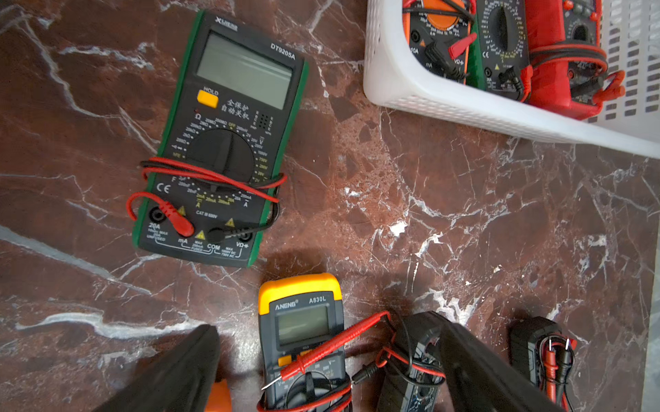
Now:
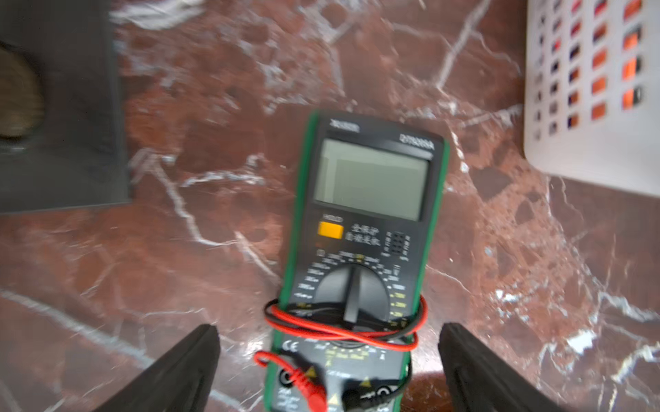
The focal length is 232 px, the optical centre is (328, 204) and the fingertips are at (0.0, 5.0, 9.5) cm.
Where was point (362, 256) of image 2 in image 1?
[234, 125]
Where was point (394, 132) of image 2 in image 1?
[267, 41]
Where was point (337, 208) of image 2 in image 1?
[215, 85]
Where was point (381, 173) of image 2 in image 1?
[255, 69]
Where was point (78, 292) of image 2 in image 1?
out of view
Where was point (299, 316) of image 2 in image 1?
[174, 159]
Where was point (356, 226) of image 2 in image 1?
[231, 101]
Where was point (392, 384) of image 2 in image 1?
[253, 226]
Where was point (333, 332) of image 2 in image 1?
[204, 172]
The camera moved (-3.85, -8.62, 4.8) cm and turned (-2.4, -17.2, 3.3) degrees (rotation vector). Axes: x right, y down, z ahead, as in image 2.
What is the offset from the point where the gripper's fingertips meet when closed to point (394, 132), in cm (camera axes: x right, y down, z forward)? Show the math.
Same point in image 1: (267, 41)
Lens distortion: small, but non-square pixels can throw off triangulation
Depth ≈ 13.3 cm
Right of the camera ≈ 3.8 cm
Down from the camera ≈ -3.9 cm
From the fingertips = (right, down, depth) - fingertips = (3.8, -3.9, 13.3) - (0.0, 5.0, 9.5) = (3.8, -8.9, 3.8) cm
Would the fingertips close on that exact spot? no
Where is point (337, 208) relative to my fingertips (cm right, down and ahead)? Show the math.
Same point in image 1: (215, 85)
Lens distortion: small
With the camera's turn undone = (215, 85) rotated by (2.4, 17.2, -3.3) degrees = (285, 89)
Parallax in y = 89 - 208 = -119 px
Pixels from centre = 89 - 204 = -115 px
Depth = (focal length × move down - pixels from centre × move ahead) / parallax = (232 × (-8.62) - (-115) × 4.8) / (-119) = (-1999.84 - (-552)) / (-119) = -1447.84 / (-119) = 12.2 cm
Right of the camera = (x - centre x) × depth / focal length = (337 - 328) × 12.2 / 232 = 0.5 cm
Down from the camera = (y - centre y) × depth / focal length = (208 - 204) × 12.2 / 232 = 0.2 cm
From the fingertips = (right, down, depth) - fingertips = (0.5, 0.2, 12.2) - (0.0, 5.0, 9.5) = (0.5, -4.8, 2.7) cm
Would the fingertips close on that exact spot? no
